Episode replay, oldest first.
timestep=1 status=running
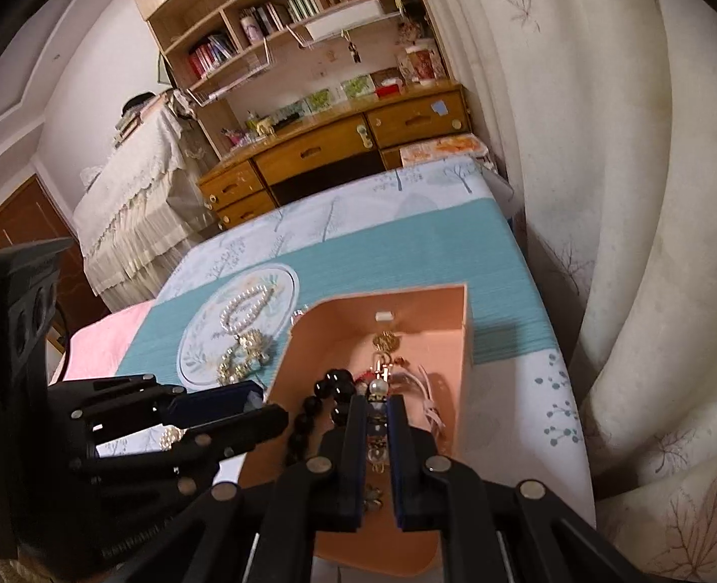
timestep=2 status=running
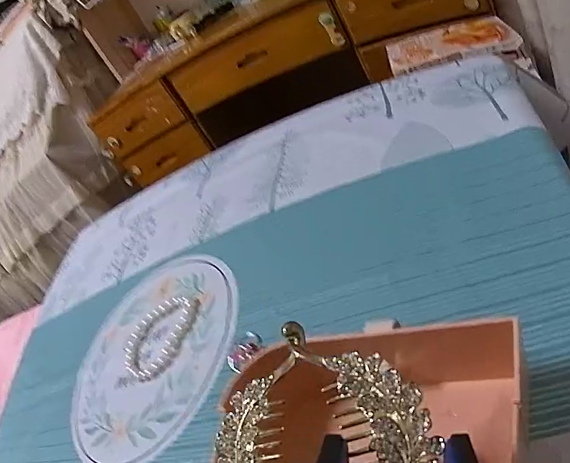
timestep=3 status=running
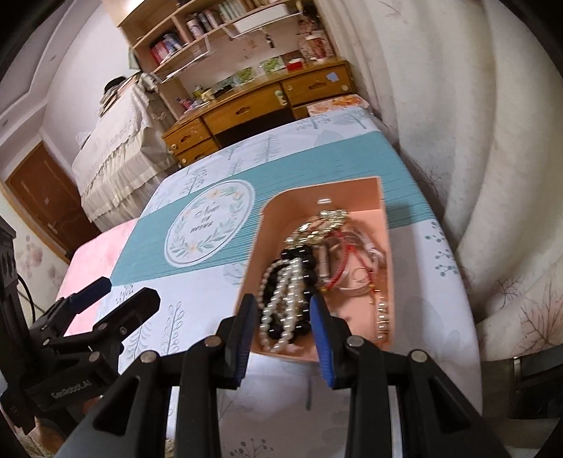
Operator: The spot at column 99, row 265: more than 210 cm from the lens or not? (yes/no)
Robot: No.
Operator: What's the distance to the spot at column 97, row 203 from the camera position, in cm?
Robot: 158.4
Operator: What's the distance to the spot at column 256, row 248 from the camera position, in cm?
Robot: 21.7
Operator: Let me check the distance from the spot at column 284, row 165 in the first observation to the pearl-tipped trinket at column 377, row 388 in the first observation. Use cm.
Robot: 120.1
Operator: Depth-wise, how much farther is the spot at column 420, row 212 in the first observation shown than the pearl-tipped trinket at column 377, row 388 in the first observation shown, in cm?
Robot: 25.4
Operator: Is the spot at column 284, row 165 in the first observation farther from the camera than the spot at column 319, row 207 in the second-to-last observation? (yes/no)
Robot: Yes.
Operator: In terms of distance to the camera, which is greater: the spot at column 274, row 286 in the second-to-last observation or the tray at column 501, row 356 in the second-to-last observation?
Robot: spot at column 274, row 286 in the second-to-last observation
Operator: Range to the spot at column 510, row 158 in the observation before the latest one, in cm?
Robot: 27.9
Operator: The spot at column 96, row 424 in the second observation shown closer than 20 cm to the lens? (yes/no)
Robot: No.
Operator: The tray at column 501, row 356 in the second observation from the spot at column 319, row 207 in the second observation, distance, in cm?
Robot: 21.4
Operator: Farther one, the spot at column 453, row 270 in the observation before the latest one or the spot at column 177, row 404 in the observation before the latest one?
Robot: spot at column 177, row 404 in the observation before the latest one
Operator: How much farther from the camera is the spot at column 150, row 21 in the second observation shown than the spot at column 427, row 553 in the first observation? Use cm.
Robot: 144.3
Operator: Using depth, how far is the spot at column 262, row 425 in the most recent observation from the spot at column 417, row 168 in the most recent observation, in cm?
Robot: 53.1
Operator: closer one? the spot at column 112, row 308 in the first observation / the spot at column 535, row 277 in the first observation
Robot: spot at column 535, row 277 in the first observation
